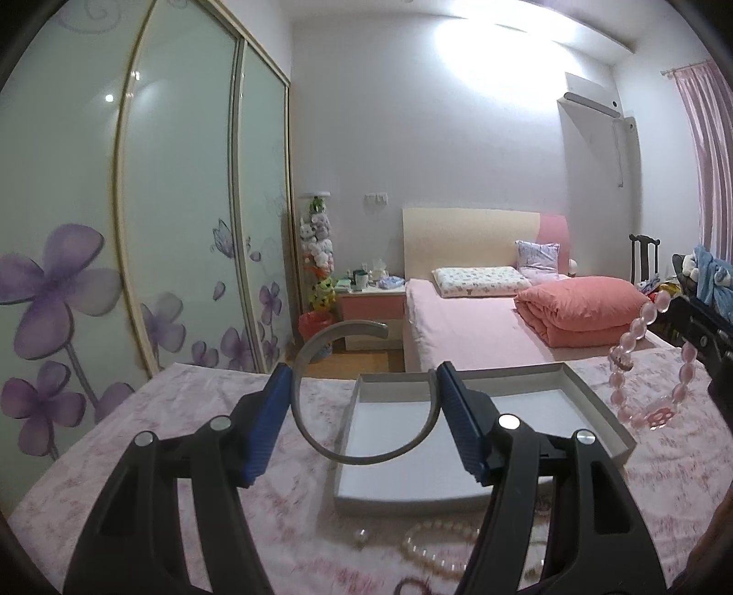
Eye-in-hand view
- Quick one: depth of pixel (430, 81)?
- 178.7 centimeters.
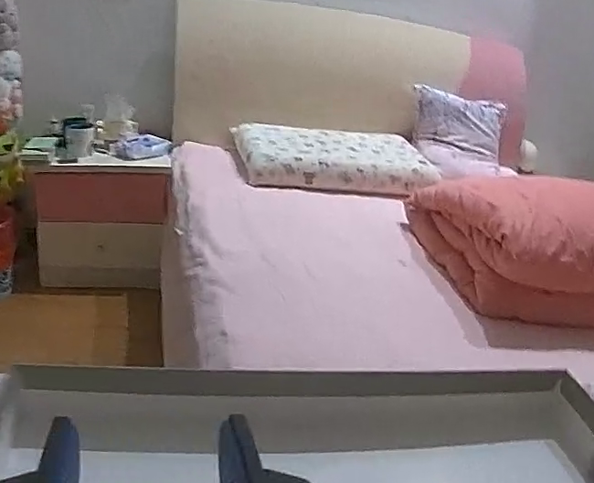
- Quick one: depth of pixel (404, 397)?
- 29.2 centimeters.
